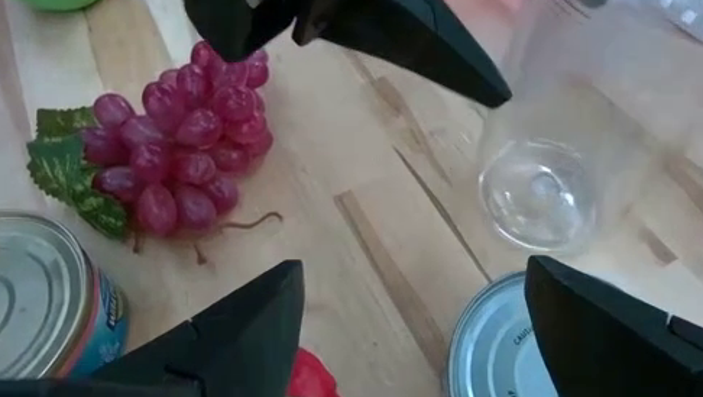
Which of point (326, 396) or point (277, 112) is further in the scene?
point (277, 112)

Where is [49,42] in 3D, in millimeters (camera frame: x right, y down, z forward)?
(-195, -101, 317)

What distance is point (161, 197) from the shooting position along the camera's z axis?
212 mm

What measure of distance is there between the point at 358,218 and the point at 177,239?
0.088 metres

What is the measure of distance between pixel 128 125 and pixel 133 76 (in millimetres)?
94

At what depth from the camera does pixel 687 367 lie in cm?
5.8

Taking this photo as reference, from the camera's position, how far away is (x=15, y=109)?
0.939 ft

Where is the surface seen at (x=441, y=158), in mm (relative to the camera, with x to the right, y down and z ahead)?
(49, -22, 253)

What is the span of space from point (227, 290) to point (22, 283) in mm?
77

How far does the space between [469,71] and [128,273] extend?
0.580ft

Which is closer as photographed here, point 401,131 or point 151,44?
point 401,131

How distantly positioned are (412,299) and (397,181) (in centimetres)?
6.4

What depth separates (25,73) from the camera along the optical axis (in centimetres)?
30.3

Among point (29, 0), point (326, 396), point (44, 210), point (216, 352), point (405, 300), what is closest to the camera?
point (216, 352)

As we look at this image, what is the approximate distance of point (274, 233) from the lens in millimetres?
234

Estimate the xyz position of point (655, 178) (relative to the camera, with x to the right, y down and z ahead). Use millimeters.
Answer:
(161, -10, 239)

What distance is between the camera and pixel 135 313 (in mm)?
216

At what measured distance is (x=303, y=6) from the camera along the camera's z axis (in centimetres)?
15.5

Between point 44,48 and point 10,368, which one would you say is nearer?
point 10,368

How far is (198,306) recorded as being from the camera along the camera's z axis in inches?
8.49

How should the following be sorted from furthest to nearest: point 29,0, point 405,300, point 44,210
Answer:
1. point 29,0
2. point 44,210
3. point 405,300

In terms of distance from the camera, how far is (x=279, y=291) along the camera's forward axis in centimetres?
8.6

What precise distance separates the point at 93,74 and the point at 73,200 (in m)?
0.114
